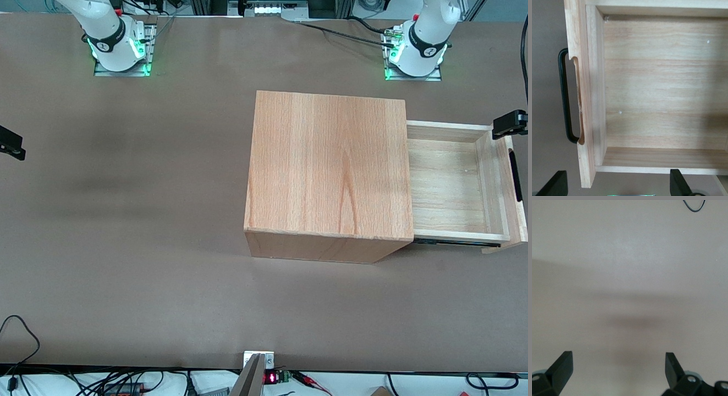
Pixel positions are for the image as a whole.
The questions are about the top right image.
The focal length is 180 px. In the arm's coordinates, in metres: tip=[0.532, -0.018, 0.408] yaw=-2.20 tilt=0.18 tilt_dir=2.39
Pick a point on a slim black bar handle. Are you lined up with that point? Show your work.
Slim black bar handle: at (565, 101)
Going straight down, the gripper lands at: (625, 101)
Gap right in the picture ≈ -0.101 m
Gap up in the picture ≈ 0.017 m
Picture right, in the arm's axes = (cos(yaw), sin(yaw)) = (cos(-2.20), sin(-2.20)) = (-0.589, -0.808)
Picture up, in the arm's axes = (-sin(yaw), cos(yaw)) = (0.808, -0.589)
Move = gap right * picture right + gap up * picture up = -0.101 * (-0.589, -0.808) + 0.017 * (0.808, -0.589) = (0.073, 0.072) m
New position = tip + move = (0.532, -0.018) + (0.073, 0.072) = (0.605, 0.054) m
Length of the move = sqrt(0.073^2 + 0.072^2) = 0.103 m
Lined up (within 0.02 m)? 0.103 >= 0.02, so no
